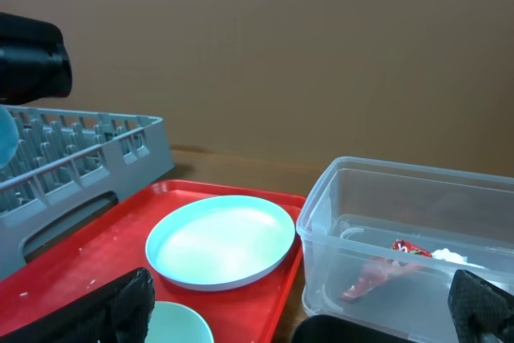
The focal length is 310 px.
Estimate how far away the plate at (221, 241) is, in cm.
37.8
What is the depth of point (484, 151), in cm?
54.1
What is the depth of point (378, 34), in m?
0.51
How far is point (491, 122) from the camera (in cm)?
51.9
